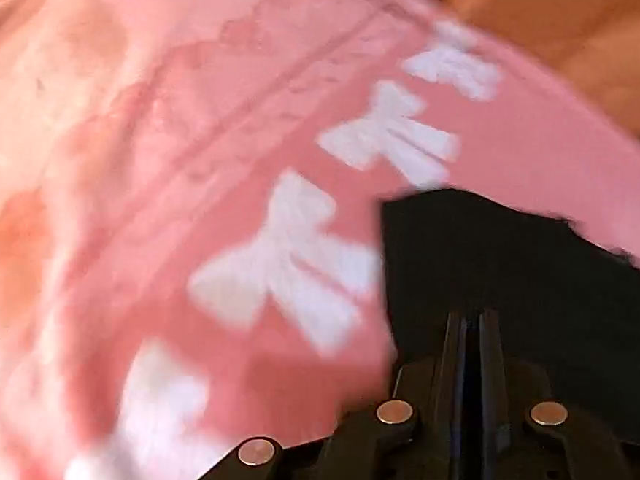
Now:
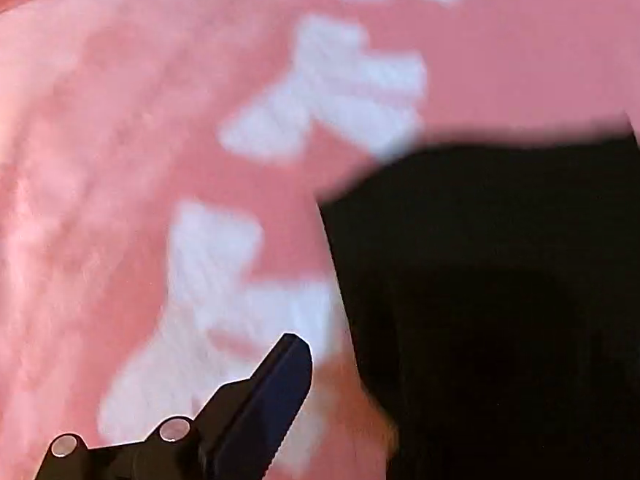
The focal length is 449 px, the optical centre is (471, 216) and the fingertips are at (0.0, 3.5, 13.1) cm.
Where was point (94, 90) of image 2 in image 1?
[227, 64]
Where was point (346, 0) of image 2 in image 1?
[413, 75]
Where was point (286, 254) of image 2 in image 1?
[350, 226]
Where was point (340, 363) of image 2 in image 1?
[372, 302]
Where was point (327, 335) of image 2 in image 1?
[368, 282]
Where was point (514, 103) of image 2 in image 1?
[508, 184]
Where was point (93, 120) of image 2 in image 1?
[225, 85]
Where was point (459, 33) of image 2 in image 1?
[484, 126]
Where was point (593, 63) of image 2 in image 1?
[565, 175]
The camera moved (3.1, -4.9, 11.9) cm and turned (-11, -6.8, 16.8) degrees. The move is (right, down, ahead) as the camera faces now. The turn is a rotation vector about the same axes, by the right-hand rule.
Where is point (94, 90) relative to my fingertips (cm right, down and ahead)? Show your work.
Match in image 1: (227, 64)
Lens distortion: too large to triangulate
Estimated depth ≈ 19.3 cm
Right of the camera ≈ -23.0 cm
Down from the camera ≈ -7.6 cm
Offset = (right, down, depth) − fingertips = (-23.0, -7.6, 19.3) − (0.0, 3.5, 13.1) = (-23.0, -11.1, 6.2) cm
Would closing now pinch that exact spot? no
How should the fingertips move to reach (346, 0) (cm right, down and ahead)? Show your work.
Match in image 1: (413, 75)
Lens distortion: too large to triangulate
Estimated depth ≈ 28.4 cm
Right of the camera ≈ -8.9 cm
Down from the camera ≈ -15.3 cm
Offset = (right, down, depth) − fingertips = (-8.9, -15.3, 28.4) − (0.0, 3.5, 13.1) = (-8.9, -18.8, 15.3) cm
Would closing now pinch that exact spot? no
